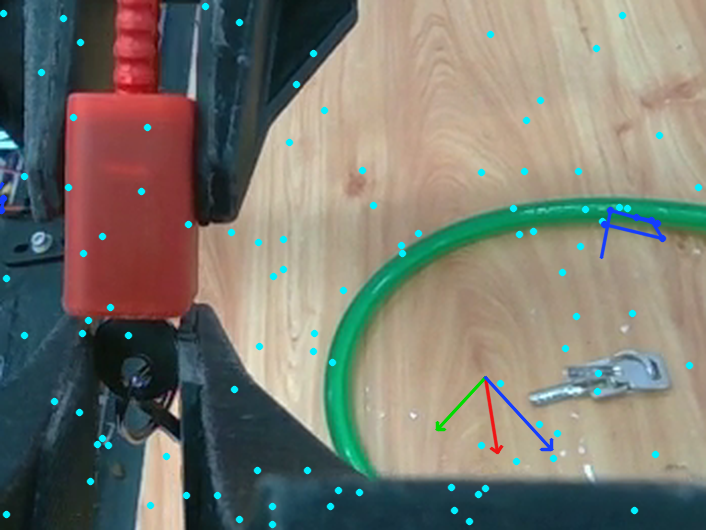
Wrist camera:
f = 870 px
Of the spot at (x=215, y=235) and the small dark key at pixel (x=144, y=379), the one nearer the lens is the small dark key at pixel (x=144, y=379).
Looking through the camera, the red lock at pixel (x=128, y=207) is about 5in away.
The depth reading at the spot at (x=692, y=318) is 17in.
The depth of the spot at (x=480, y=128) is 20in.
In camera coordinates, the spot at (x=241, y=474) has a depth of 3in.
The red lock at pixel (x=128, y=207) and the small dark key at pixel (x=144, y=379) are 1in apart.
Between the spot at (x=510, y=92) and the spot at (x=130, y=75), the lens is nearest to the spot at (x=130, y=75).
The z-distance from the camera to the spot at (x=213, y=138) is 5in.
